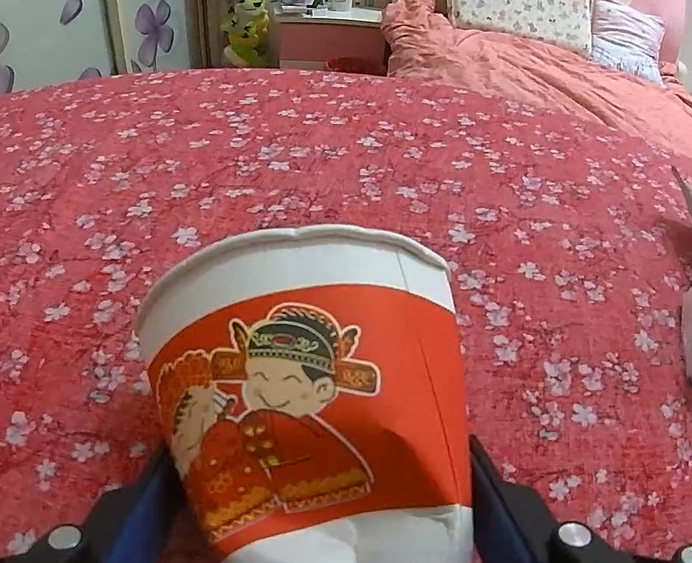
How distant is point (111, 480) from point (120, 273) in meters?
0.085

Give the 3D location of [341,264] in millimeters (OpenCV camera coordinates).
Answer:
(-1, -4, 99)

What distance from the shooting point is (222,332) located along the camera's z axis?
91 mm

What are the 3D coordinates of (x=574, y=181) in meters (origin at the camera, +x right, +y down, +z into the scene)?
(0.139, -0.064, 0.249)

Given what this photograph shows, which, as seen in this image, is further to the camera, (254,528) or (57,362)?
(57,362)

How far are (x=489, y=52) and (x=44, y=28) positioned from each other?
4.187 feet

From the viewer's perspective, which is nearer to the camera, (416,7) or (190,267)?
(190,267)

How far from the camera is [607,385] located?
146 mm

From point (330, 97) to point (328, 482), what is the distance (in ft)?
0.878

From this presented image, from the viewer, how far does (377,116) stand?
0.275 meters

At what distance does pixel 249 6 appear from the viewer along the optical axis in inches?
63.19

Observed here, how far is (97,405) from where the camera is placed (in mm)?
122

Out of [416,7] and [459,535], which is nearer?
[459,535]

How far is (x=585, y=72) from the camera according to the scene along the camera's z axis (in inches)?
53.65

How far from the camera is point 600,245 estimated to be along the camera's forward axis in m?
0.206

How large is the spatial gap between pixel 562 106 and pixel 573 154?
964 millimetres

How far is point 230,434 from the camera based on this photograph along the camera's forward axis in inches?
3.26
